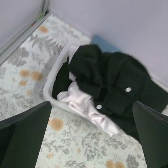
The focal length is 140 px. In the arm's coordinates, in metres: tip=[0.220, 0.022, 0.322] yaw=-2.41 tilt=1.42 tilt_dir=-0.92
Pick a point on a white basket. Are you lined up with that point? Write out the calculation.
White basket: pixel (53, 75)
Where the gripper would land, going straight down: (43, 140)
Offset right in the picture ~ -0.019 m, after correcting for the viewing angle (in raw pixels, the point is right of the landing spot)
Offset up in the picture ~ 0.160 m
Picture right, in the arm's axes = (cos(yaw), sin(yaw)) = (cos(-2.41), sin(-2.41)) = (-0.744, -0.668)
Picture up, in the arm's axes = (-sin(yaw), cos(yaw)) = (0.668, -0.744)
Move = offset right * picture right + offset up * picture up = -0.019 * (-0.744, -0.668) + 0.160 * (0.668, -0.744) = (0.121, -0.106) m
Goal = tip + move = (0.220, 0.022) + (0.121, -0.106) = (0.341, -0.084) m
Distance to move = sqrt(0.121**2 + (-0.106)**2) = 0.161 m
Lined up (within 0.02 m)? 0.161 >= 0.02, so no
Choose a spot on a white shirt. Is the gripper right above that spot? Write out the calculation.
White shirt: pixel (83, 105)
Where the gripper would land, going straight down: (43, 140)
Offset right in the picture ~ 0.063 m
Offset up in the picture ~ 0.073 m
Picture right, in the arm's axes = (cos(yaw), sin(yaw)) = (cos(-2.41), sin(-2.41)) = (-0.744, -0.668)
Picture up, in the arm's axes = (-sin(yaw), cos(yaw)) = (0.668, -0.744)
Move = offset right * picture right + offset up * picture up = 0.063 * (-0.744, -0.668) + 0.073 * (0.668, -0.744) = (0.002, -0.096) m
Goal = tip + move = (0.220, 0.022) + (0.002, -0.096) = (0.222, -0.074) m
Distance to move = sqrt(0.002**2 + (-0.096)**2) = 0.096 m
Lined up (within 0.02 m)? 0.096 >= 0.02, so no
